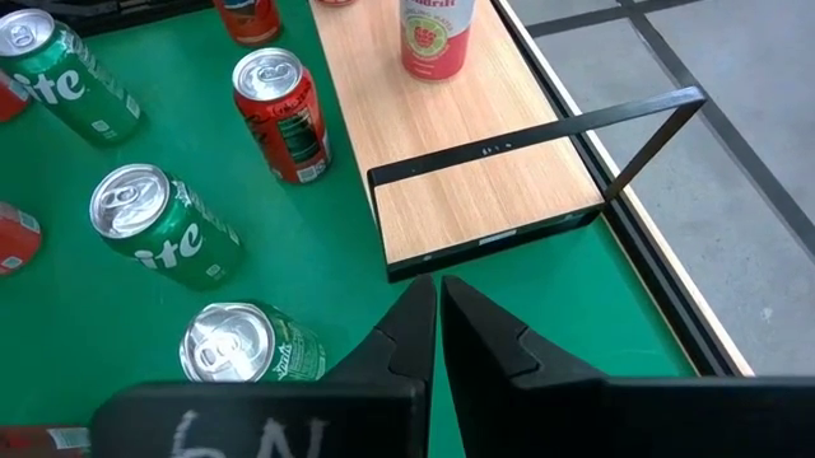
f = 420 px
(1) What's the real length of the red canned beverage at pixel (273, 82), longest dimension? Use centimeters. Round it. Write numbers in words.
Solution: Twelve centimetres
(2) What's the grasp width for the green canned beverage at pixel (154, 222)? Use centimeters. Round it. Write numbers in words.
Solution: Six centimetres
(3) gripper aperture needed for the red canned beverage at pixel (273, 82)? Use centimeters. Round it. Write numbers in words.
Solution: Six centimetres
